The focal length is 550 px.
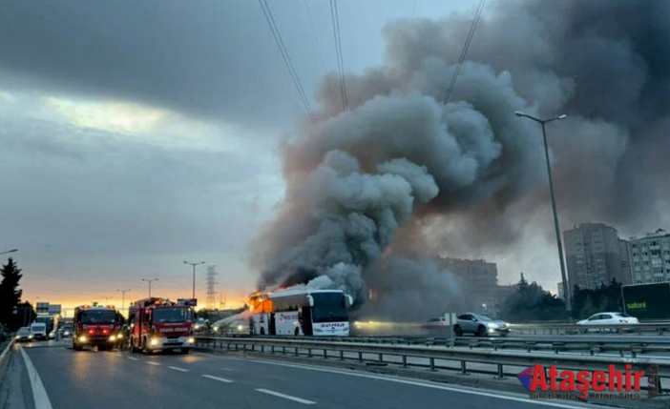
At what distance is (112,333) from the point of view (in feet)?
103

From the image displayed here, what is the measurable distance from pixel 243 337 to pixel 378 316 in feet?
88.2

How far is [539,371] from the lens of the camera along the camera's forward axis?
991 centimetres

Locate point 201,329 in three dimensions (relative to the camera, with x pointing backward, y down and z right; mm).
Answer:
(-42481, 9661, -10262)

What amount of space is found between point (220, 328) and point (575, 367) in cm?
4387

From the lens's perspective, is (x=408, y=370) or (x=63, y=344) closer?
(x=408, y=370)

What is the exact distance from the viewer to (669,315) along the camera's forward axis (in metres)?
35.2

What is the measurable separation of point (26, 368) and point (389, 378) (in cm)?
1280

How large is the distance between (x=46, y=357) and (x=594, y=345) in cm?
2163

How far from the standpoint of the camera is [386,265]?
182 ft

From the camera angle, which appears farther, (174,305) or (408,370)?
(174,305)

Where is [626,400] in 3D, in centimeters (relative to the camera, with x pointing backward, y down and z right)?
(-808, 289, 428)

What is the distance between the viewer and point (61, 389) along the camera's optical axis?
11.9 metres

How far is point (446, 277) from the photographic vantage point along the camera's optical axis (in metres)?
57.1

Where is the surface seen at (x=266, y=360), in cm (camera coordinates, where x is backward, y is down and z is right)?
(-1991, 567, -247)

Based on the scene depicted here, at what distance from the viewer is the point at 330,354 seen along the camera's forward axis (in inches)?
787

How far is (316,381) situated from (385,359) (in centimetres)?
481

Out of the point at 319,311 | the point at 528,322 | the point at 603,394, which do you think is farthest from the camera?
the point at 528,322

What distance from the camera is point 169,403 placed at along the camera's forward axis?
9.28 metres

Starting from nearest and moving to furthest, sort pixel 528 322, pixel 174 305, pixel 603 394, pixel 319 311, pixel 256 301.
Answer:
pixel 603 394, pixel 174 305, pixel 319 311, pixel 256 301, pixel 528 322

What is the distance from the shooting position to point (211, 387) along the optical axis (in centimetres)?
1146

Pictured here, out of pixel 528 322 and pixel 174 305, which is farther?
pixel 528 322

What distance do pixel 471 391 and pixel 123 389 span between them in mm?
7105
